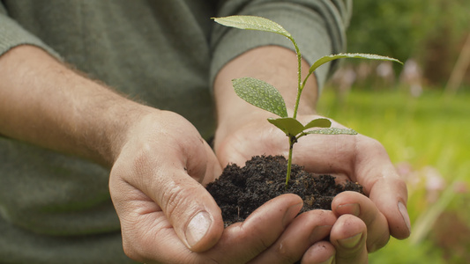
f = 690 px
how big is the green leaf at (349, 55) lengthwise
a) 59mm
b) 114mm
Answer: a) 59mm
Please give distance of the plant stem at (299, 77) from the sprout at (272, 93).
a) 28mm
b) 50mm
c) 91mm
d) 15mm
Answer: a) 28mm
